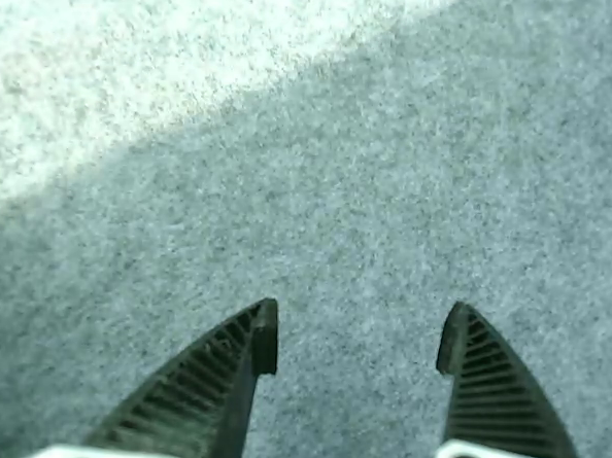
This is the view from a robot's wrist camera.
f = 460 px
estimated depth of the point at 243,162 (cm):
15
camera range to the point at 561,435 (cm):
8
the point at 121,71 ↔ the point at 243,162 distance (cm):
5
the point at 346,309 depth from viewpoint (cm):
15
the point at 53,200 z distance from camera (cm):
14
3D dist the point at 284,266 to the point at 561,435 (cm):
9
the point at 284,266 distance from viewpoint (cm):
15
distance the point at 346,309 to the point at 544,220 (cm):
8
